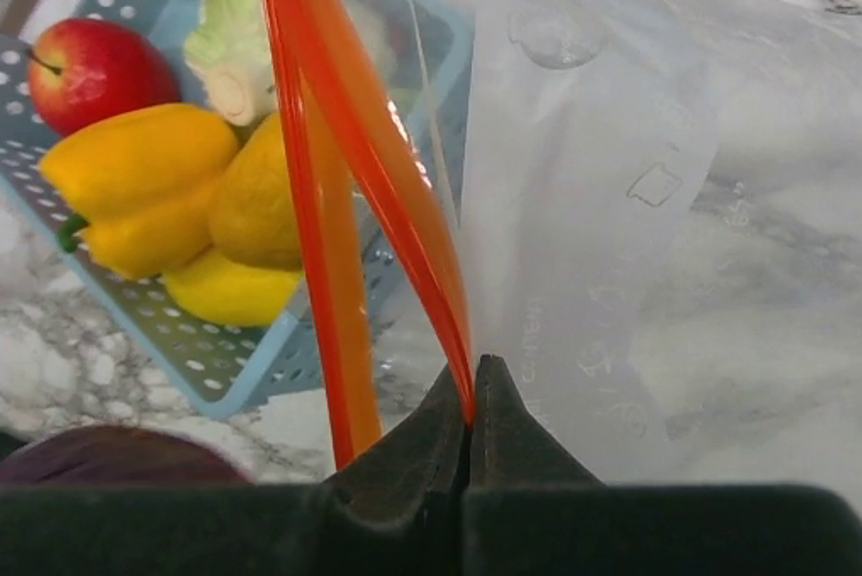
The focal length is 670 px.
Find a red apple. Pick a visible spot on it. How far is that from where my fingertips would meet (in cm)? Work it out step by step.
Where the fingertips would meet: pixel (479, 370), depth ≈ 14.9 cm
Red apple: pixel (97, 70), depth ≈ 37.9 cm
Ahead = object depth - fingertip depth = 37.9 - 14.9 = 23.0 cm
Right of the fingertips ≈ -23.0 cm
Down from the fingertips ≈ -14.1 cm
Straight-line distance = √(ahead² + right² + down²) = √(23.0² + (-23.0)² + (-14.1)²) = 35.5 cm
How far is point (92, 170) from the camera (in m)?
0.28
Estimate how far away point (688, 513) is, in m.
0.03
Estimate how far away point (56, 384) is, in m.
0.46
